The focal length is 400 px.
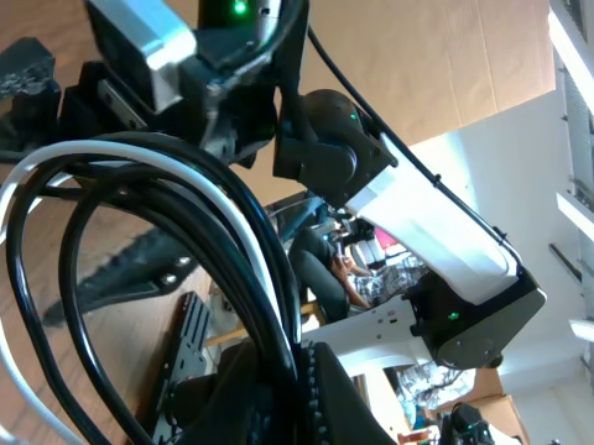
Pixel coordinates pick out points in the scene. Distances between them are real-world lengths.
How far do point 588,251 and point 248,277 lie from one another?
4.887 meters

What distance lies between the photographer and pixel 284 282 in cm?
9.1

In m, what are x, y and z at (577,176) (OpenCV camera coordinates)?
(2.603, -0.431, 3.759)

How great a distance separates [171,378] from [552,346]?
558.3 cm

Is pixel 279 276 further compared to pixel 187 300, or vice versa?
pixel 187 300

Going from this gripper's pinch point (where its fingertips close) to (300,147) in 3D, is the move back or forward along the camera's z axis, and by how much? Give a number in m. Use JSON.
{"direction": "forward", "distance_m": 0.172}

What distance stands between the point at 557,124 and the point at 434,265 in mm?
4013

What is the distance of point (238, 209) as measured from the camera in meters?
0.088

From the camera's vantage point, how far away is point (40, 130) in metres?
0.224

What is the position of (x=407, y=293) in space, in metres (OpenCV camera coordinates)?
(0.122, 0.079, 0.447)

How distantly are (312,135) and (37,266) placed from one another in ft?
1.173

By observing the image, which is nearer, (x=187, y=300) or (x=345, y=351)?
(x=345, y=351)

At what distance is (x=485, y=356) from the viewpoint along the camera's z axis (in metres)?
0.414

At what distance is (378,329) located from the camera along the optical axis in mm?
438

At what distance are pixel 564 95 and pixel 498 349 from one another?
3903mm

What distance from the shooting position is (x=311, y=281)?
85.12 inches

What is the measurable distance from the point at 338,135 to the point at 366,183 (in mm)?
45

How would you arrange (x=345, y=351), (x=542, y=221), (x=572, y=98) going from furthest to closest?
(x=542, y=221) → (x=572, y=98) → (x=345, y=351)

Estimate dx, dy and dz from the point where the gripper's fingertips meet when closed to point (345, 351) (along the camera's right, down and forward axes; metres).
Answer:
(0.057, 0.109, 0.351)

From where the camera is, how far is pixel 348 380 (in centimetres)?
7.4

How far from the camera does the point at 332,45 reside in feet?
2.660

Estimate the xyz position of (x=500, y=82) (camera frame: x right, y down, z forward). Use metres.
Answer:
(0.431, -0.297, 0.855)

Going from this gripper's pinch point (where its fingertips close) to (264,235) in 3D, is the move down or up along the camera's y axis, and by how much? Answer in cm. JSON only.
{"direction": "up", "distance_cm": 3.1}

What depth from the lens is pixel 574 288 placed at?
175.67 inches

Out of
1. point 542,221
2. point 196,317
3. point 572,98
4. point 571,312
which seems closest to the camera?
point 196,317

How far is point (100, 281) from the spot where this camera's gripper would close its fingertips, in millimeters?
114

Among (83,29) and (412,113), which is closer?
(83,29)
